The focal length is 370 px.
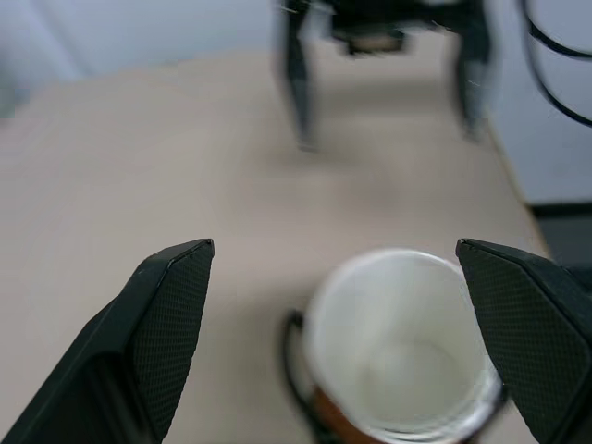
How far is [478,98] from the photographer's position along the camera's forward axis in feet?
0.594

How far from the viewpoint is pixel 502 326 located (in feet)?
0.264

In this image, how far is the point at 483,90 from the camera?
0.590ft

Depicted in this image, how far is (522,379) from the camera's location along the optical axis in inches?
2.90

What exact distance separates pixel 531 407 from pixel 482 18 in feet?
0.586

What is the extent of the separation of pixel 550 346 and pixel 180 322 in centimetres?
7.1

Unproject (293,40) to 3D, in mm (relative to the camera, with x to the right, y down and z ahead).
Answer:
(-1, -97, 191)

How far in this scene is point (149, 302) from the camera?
0.211 feet

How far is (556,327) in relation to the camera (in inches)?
2.46

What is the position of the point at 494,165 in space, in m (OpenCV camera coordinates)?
(0.192, -0.057, 0.350)

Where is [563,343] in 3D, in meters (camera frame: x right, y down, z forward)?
(0.045, 0.020, 0.061)

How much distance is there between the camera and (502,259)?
0.261 feet

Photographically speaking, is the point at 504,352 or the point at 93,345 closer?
the point at 93,345

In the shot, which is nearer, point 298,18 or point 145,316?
point 145,316

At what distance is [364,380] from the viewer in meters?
0.229

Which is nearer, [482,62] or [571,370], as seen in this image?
[571,370]

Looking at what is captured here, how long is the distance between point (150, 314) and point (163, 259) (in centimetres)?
1.7

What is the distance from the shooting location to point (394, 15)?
0.613 feet

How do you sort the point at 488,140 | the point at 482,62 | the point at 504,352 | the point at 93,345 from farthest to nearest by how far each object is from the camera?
the point at 488,140, the point at 482,62, the point at 504,352, the point at 93,345

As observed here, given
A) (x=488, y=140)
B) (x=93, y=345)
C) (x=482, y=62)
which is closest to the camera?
(x=93, y=345)

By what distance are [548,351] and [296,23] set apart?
0.602ft

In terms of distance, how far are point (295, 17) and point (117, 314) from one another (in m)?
0.179
